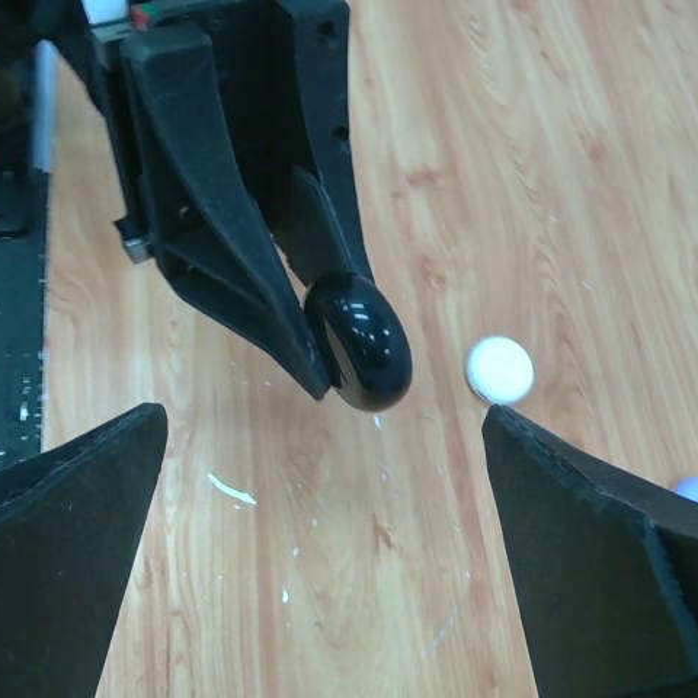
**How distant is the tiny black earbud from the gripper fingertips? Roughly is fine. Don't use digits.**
Four centimetres

